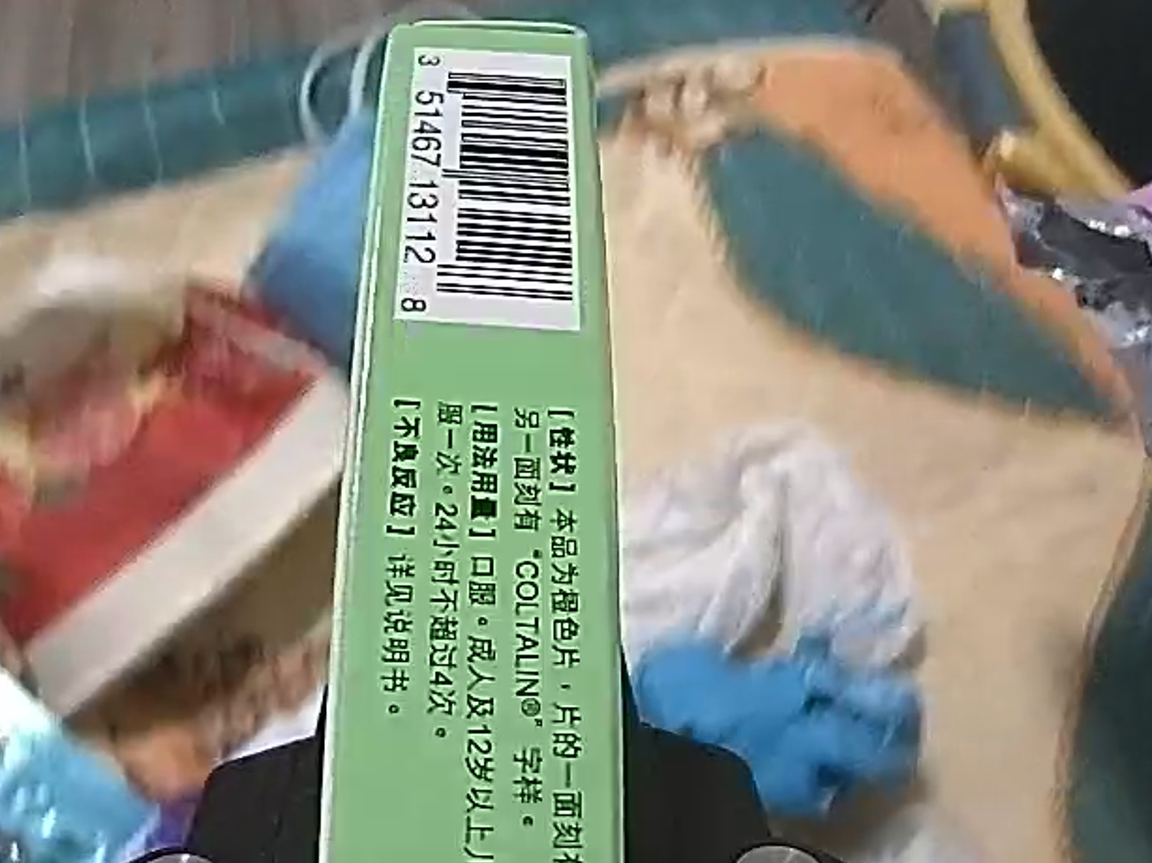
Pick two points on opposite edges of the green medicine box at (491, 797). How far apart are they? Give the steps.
True span: about 2.0 cm
Opposite edges: (322, 795), (626, 799)
Span in pixels = sqrt((626 - 322)^2 + (799 - 795)^2) = 304 px
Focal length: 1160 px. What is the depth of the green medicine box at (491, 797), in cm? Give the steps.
Distance from the camera = focal length * true span / span in pixels = 1160 * 2.0 / 304 = 7.6 cm
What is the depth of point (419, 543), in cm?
8.0
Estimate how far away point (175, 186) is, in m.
0.300
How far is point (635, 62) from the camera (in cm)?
33.3
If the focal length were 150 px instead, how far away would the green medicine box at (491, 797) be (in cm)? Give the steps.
Distance from the camera = focal length * true span / span in pixels = 150 * 2.0 / 304 = 1.0 cm
